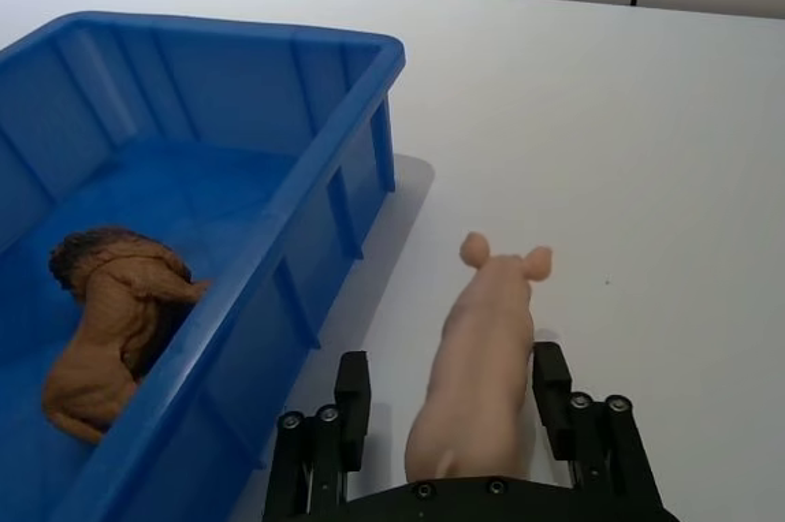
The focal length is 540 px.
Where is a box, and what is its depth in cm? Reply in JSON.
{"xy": [248, 33], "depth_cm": 24.6}
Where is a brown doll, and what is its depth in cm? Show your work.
Pixel: (116, 314)
Opposite edges: (41, 398), (151, 238)
Span in pixels = √((151 − 41)² + (398 − 238)²) = 194 px
Real span ≈ 6.3 cm
Depth = focal length × real span / span in pixels = 540 × 6.3 / 194 = 17.5 cm
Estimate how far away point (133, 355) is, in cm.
17.6
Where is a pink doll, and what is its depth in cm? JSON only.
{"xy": [482, 346], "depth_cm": 15.0}
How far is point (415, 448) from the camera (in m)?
0.134
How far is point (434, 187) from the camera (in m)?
0.272
